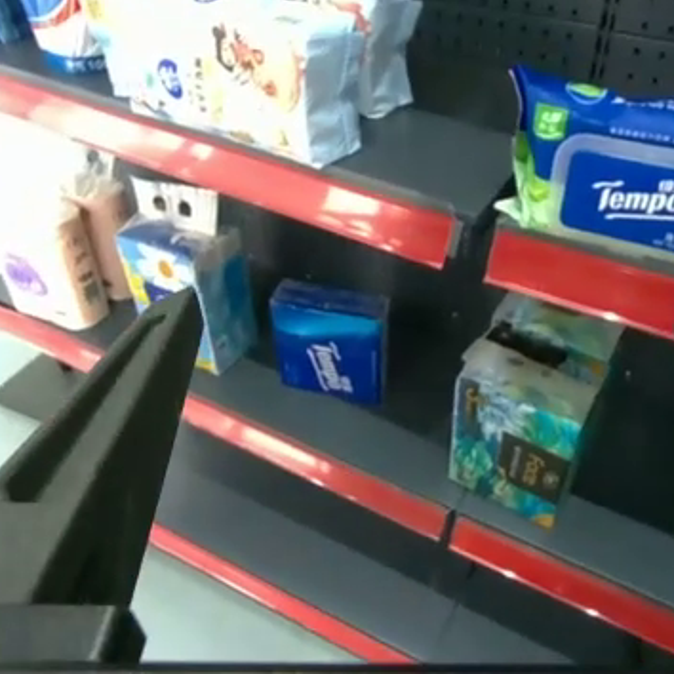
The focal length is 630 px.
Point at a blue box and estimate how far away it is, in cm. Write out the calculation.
Position in the image: (328, 341)
Edge pixels: (273, 332), (386, 352)
Span in the image = √((386 − 273)² + (352 − 332)²) = 115 px
Actual span ≈ 15.9 cm
Depth = focal length × actual span ÷ span in the image = 630 × 15.9 ÷ 115 = 87.1 cm
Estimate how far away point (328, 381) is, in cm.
89.5
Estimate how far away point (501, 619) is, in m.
1.073
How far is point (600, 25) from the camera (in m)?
0.642
